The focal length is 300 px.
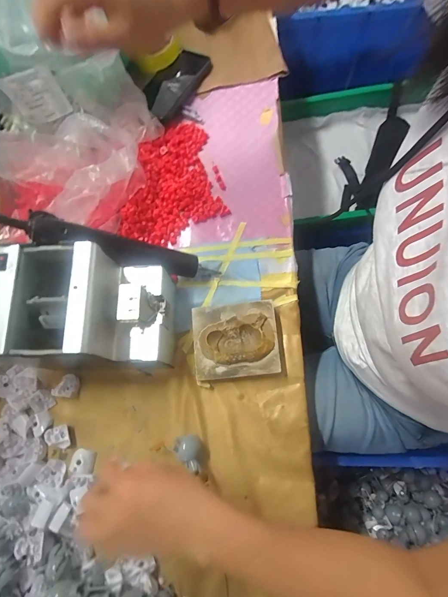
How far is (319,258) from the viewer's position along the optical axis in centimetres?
58.8

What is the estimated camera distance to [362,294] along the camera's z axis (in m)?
0.366

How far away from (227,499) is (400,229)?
1.184ft

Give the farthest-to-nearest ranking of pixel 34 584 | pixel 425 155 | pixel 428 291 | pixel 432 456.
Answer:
pixel 432 456
pixel 34 584
pixel 425 155
pixel 428 291

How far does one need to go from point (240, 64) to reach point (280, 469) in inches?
27.26

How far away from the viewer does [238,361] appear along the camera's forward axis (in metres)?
0.391

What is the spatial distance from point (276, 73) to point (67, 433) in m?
0.693

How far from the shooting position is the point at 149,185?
51.2 cm

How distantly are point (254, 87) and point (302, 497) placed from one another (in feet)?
2.212

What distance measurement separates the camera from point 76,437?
0.408 meters

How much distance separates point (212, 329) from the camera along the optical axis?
0.412m

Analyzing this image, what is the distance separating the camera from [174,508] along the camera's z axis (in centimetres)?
22.4

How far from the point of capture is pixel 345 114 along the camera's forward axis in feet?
3.082

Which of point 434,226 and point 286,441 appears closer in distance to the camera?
point 434,226

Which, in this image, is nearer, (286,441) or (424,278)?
(424,278)

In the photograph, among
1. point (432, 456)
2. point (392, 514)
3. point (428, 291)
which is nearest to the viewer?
point (428, 291)

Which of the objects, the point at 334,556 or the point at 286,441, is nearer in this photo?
the point at 334,556

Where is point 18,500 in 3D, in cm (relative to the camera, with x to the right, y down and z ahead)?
(-27.7, 27.4, 37.6)

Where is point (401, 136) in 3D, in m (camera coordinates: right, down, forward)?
(0.489, -0.432, 0.870)

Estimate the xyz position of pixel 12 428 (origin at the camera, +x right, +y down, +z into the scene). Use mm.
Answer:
(-306, 192, 420)

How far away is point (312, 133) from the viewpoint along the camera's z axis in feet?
3.073

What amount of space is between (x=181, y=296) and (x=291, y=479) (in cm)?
30.1

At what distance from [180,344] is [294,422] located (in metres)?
0.195
